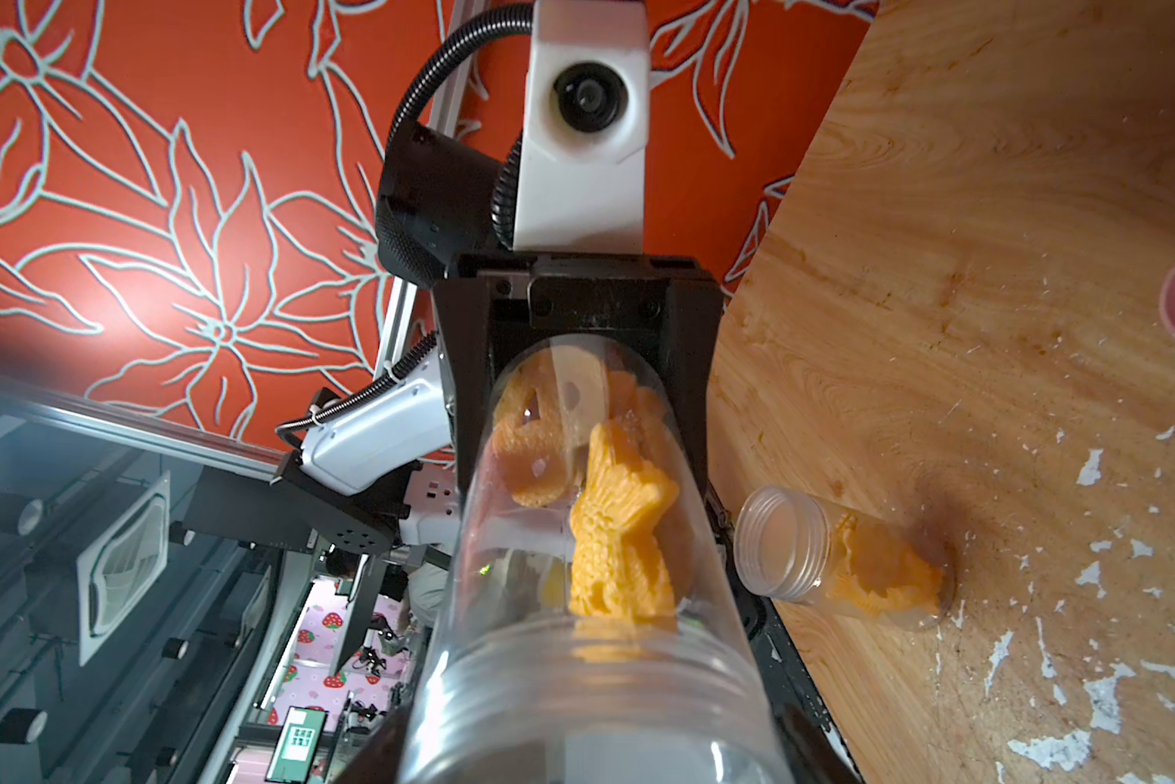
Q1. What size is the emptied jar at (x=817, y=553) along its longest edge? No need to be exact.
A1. 143 millimetres

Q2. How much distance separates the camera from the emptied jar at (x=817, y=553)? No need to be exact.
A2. 288 millimetres

